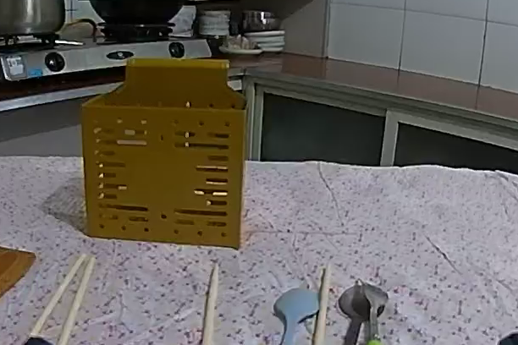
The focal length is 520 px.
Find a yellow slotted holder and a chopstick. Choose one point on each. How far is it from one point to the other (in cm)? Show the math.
Yellow slotted holder: at (161, 139), depth ≈ 46.2 cm
Chopstick: at (208, 322), depth ≈ 36.9 cm
Difference across the image ≈ 15.1 cm
Depth difference = 46.2 - 36.9 = 9.3 cm
Straight-line distance = √(difference across the image² + depth difference²) = √(15.1² + 9.3²) = 17.7 cm
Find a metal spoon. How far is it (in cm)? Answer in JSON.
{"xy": [363, 303], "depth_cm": 39.8}
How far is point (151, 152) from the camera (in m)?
0.465
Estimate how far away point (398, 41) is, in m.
1.943
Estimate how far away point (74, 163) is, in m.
0.683
